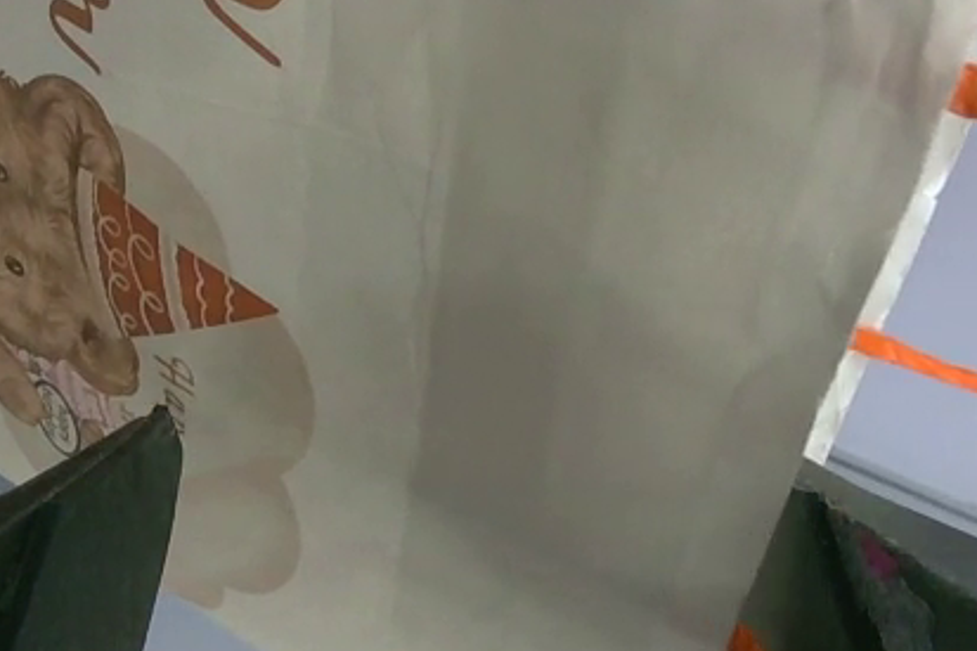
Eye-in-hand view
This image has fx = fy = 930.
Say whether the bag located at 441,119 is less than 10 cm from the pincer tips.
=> Yep
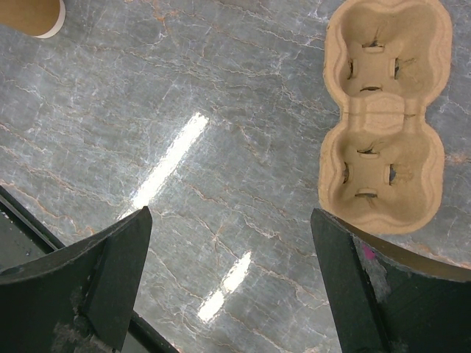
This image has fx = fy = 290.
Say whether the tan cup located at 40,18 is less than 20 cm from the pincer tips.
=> Nope
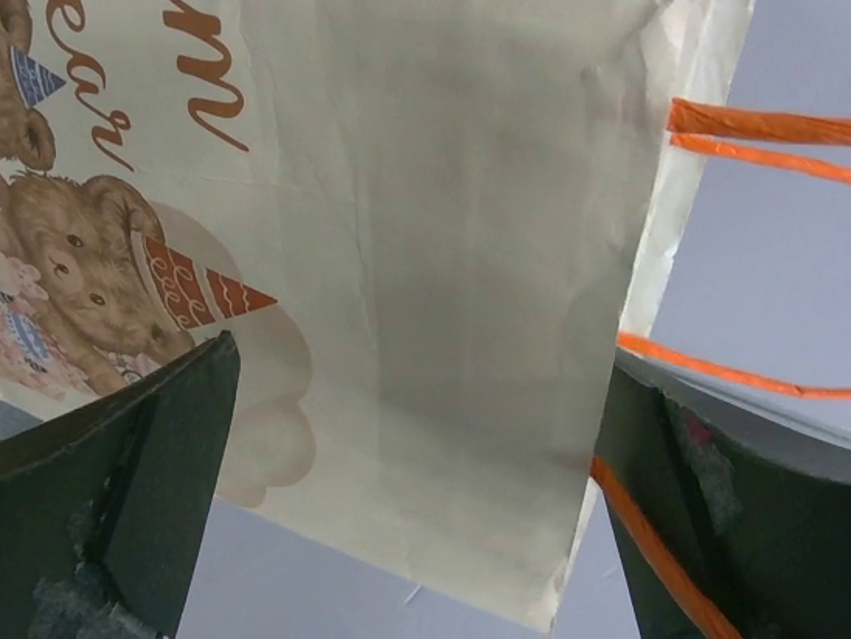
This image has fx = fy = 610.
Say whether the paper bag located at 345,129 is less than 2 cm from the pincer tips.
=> Nope
